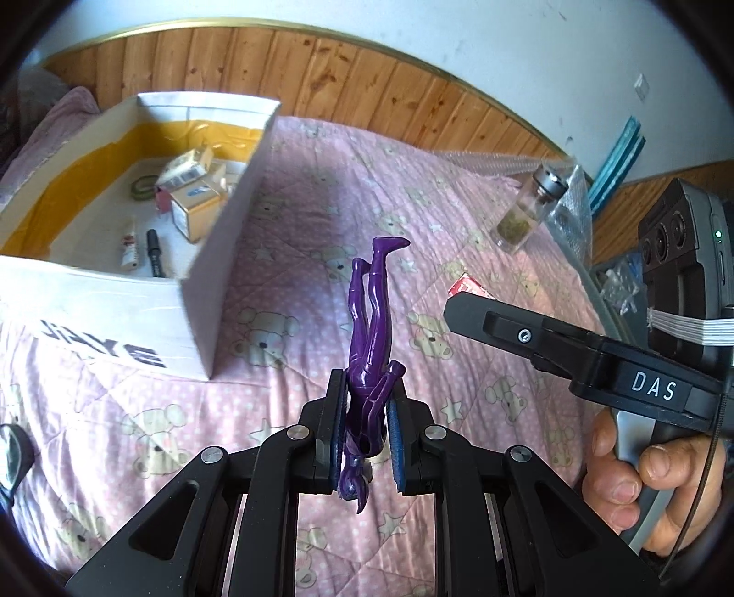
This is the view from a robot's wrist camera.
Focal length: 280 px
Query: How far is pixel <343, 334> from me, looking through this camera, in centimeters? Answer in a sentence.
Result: In camera coordinates, pixel <343, 334> has a depth of 27 cm.
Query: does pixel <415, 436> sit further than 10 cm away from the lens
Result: no
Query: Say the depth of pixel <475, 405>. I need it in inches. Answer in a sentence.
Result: The camera sees pixel <475, 405> at a depth of 11 in.
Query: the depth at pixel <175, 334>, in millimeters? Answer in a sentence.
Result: Pixel <175, 334> appears at a camera distance of 136 mm.
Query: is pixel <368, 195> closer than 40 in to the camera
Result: yes
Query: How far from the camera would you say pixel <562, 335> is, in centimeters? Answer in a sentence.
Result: Pixel <562, 335> has a depth from the camera of 8 cm.
